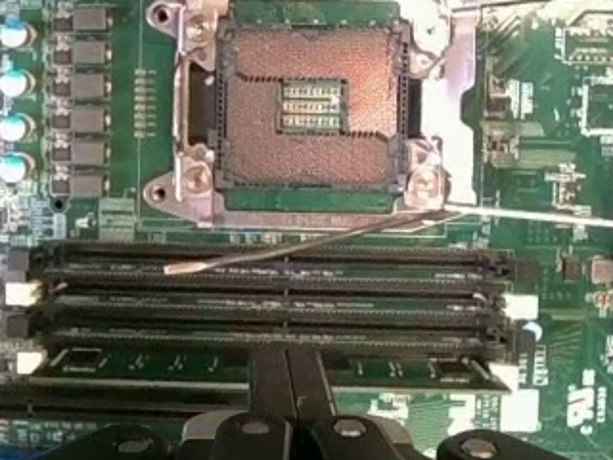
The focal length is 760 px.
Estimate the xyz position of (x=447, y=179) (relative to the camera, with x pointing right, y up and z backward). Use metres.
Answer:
(0.042, 0.016, -0.233)

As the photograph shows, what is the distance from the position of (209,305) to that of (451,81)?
101 mm

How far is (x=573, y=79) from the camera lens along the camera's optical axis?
0.778 feet

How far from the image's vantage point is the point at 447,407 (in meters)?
0.250

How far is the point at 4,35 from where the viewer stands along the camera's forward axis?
21.9 cm

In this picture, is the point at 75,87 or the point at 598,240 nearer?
the point at 75,87

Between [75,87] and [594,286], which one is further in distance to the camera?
[594,286]

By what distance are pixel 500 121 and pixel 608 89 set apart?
0.111 feet

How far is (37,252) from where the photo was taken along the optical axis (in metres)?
0.222

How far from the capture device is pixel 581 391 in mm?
251

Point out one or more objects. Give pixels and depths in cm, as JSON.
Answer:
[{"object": "CPU socket", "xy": [301, 110], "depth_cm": 23.3}, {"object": "motherboard", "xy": [573, 342], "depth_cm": 24.9}]

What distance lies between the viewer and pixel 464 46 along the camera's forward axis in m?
0.224

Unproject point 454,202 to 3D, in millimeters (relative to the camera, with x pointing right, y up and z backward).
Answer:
(44, 9, -232)

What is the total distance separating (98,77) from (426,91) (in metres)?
0.100

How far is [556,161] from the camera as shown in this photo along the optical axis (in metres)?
0.240

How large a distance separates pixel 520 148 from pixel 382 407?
9.1cm

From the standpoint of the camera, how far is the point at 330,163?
0.235 m
